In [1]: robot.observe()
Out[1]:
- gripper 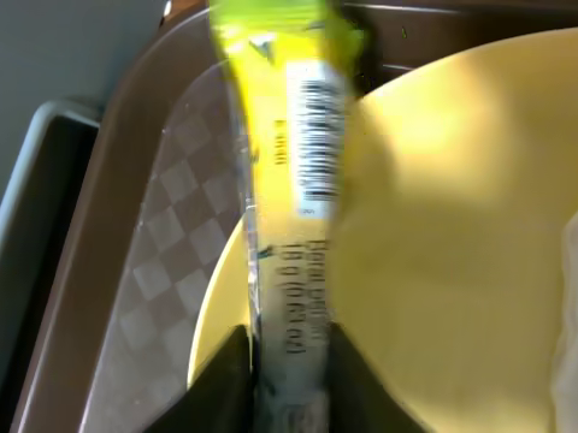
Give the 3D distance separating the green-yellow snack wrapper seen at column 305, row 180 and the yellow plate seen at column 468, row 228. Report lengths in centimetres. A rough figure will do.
The green-yellow snack wrapper seen at column 305, row 180 and the yellow plate seen at column 468, row 228 are 6 cm apart.
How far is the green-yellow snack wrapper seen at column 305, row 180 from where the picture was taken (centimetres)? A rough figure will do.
The green-yellow snack wrapper seen at column 305, row 180 sits 8 cm from the camera.
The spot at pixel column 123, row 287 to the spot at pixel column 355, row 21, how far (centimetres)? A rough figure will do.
In the real scene, the spot at pixel column 123, row 287 and the spot at pixel column 355, row 21 are separated by 12 cm, point to point.
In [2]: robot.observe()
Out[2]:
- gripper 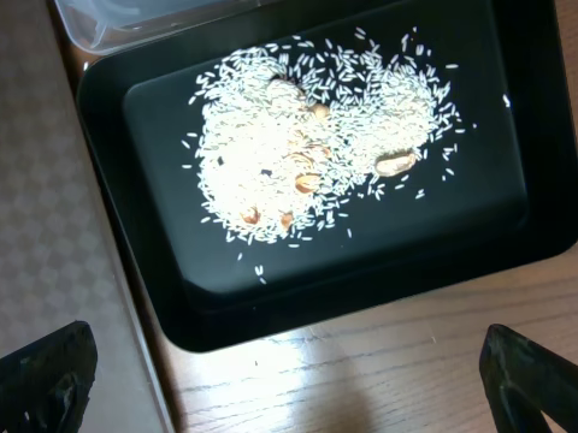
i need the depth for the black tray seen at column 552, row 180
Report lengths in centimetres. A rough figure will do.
The estimated depth of the black tray seen at column 552, row 180 from the camera is 25 cm.
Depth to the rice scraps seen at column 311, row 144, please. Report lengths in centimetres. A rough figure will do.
The distance between the lens and the rice scraps seen at column 311, row 144 is 26 cm.
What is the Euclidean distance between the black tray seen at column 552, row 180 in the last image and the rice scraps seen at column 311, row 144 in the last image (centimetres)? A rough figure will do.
The black tray seen at column 552, row 180 in the last image and the rice scraps seen at column 311, row 144 in the last image sit about 16 cm from each other.
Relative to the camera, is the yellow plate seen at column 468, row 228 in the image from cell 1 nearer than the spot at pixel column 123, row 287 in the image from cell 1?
Yes
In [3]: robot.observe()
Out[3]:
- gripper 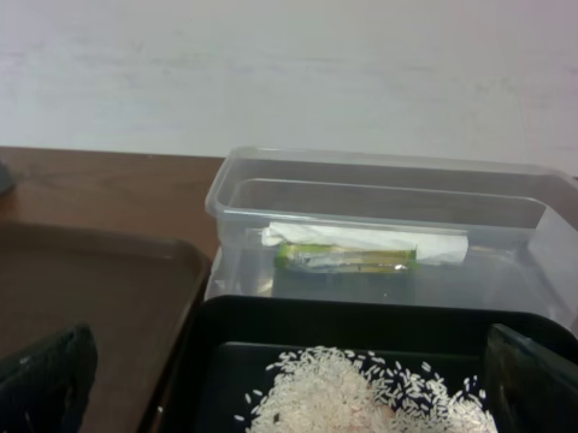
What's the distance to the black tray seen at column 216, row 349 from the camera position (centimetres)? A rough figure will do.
Measured from the camera, the black tray seen at column 216, row 349 is 30 cm away.
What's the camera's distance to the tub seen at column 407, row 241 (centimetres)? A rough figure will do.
The tub seen at column 407, row 241 has a depth from the camera of 37 cm.
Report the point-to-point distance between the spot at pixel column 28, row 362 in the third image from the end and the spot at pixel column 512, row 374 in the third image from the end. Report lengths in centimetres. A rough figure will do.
The actual distance between the spot at pixel column 28, row 362 in the third image from the end and the spot at pixel column 512, row 374 in the third image from the end is close to 16 cm.
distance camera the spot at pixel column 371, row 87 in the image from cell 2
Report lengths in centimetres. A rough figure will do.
Along the camera's viewing axis, the spot at pixel column 371, row 87 in the image from cell 2 is 26 cm out.
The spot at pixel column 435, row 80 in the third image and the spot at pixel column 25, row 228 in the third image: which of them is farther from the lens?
Of the two, the spot at pixel column 435, row 80 in the third image and the spot at pixel column 25, row 228 in the third image, the farther is the spot at pixel column 435, row 80 in the third image.
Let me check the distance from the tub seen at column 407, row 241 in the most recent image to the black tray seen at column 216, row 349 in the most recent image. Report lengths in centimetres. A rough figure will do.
The straight-line distance between the tub seen at column 407, row 241 in the most recent image and the black tray seen at column 216, row 349 in the most recent image is 20 cm.
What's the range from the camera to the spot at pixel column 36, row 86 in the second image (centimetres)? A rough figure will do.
The camera sees the spot at pixel column 36, row 86 in the second image at a depth of 25 cm.
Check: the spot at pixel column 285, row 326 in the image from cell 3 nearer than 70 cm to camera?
Yes
